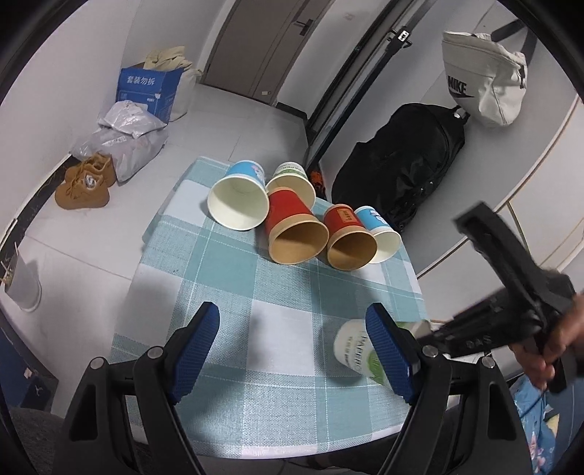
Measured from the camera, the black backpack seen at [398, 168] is forty-one centimetres away.
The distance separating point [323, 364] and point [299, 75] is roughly two hundred eleven centimetres.
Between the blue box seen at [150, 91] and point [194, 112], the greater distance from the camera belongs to point [194, 112].
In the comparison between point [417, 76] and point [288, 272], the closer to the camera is point [288, 272].
